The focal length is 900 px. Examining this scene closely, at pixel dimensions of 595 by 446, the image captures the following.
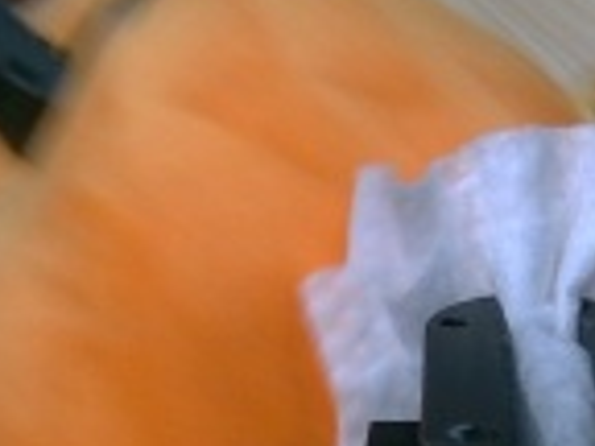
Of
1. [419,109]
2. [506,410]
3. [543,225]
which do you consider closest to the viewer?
[506,410]

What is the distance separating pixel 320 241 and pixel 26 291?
0.142 feet

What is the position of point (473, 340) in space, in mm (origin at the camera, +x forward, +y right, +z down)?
(89, 18, 12)

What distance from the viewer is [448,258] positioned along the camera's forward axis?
0.114 metres

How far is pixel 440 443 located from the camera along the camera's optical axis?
0.236ft

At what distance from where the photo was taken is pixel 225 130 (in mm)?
139

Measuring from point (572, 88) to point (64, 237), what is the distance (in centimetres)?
17.7

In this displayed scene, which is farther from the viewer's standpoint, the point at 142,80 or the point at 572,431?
the point at 142,80

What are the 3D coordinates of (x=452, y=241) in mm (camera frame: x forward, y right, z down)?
(116, 20, 2)

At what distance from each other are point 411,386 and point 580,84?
0.193 metres

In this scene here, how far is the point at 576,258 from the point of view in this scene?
11.2cm

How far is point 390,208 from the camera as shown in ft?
0.390

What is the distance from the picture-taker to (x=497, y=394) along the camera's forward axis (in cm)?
7.9

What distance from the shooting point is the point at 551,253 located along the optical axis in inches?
4.47

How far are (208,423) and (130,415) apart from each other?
18 millimetres

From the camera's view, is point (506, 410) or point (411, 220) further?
point (411, 220)

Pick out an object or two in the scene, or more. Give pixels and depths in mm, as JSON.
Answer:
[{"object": "plush", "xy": [130, 369], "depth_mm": 129}, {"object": "wipe", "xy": [543, 287], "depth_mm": 109}]

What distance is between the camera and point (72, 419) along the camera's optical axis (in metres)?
0.119
